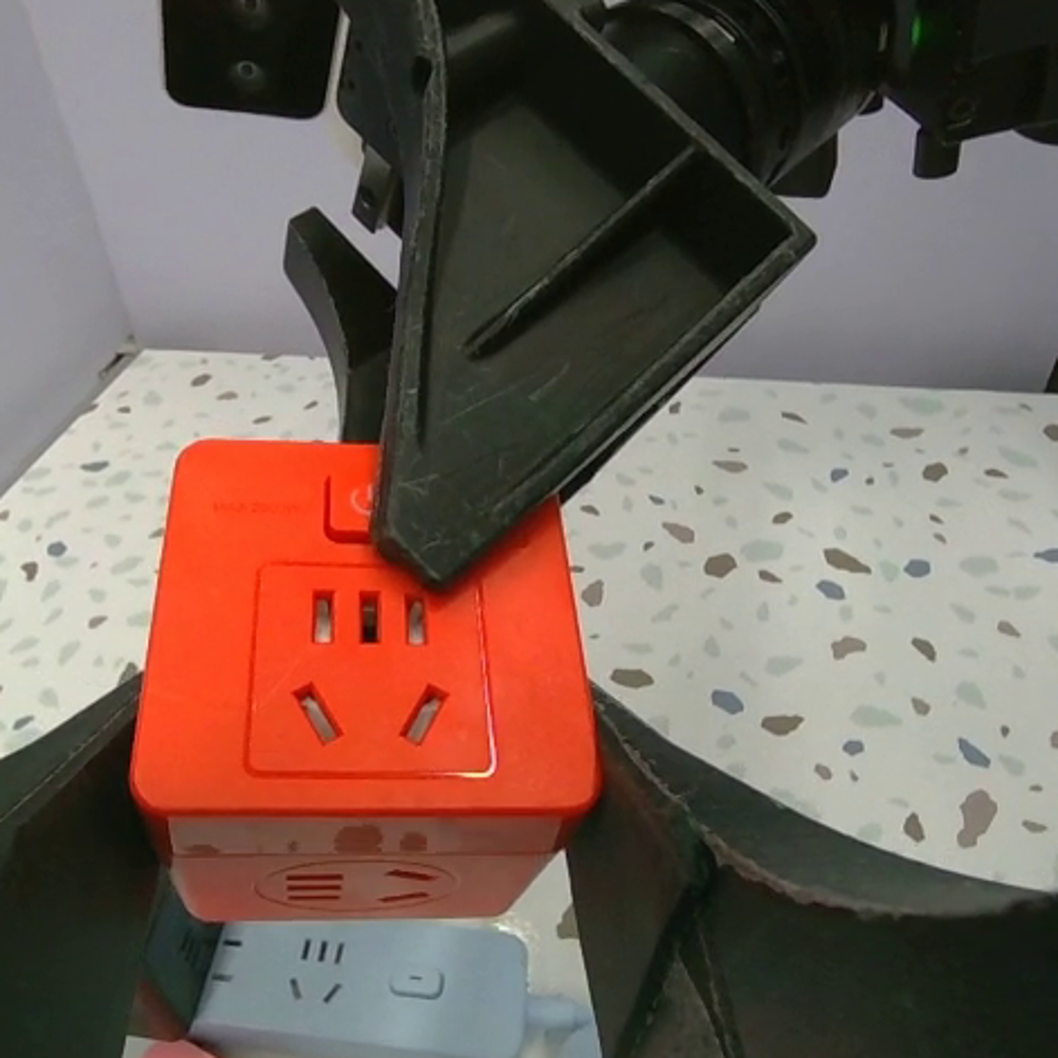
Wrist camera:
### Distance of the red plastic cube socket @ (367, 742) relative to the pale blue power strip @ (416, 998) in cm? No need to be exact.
about 24cm

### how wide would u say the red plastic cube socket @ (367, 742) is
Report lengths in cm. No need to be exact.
about 6cm

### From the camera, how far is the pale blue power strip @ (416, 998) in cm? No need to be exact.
about 30cm

